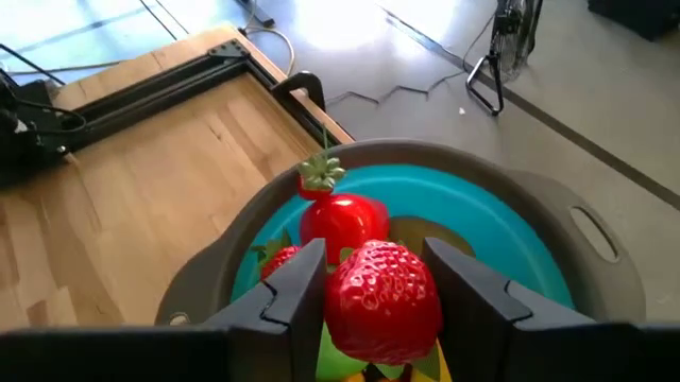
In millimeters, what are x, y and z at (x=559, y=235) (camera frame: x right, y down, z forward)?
(116, 24, 186)

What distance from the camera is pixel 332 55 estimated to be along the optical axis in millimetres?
2065

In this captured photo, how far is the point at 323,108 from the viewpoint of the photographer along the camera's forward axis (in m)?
0.60

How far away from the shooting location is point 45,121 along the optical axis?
0.52 meters

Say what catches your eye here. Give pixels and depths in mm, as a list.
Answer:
- blue bowl [499, 228]: 217 mm
- red strawberry [384, 299]: 80 mm

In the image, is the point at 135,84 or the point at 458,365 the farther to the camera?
the point at 135,84

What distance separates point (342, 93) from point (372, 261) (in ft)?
6.10

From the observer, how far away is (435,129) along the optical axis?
169.0 centimetres

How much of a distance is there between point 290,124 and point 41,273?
373mm

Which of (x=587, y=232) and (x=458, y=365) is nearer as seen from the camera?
(x=458, y=365)

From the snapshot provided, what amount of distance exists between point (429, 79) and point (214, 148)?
1640mm

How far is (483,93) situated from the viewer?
1816 millimetres

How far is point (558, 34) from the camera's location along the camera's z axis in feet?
6.97

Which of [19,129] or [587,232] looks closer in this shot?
[587,232]

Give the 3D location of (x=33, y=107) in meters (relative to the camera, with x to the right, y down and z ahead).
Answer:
(-0.484, -0.128, 0.524)

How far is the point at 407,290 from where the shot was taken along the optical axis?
83mm

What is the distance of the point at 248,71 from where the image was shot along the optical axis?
61.5 centimetres

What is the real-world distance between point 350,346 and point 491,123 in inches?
71.50
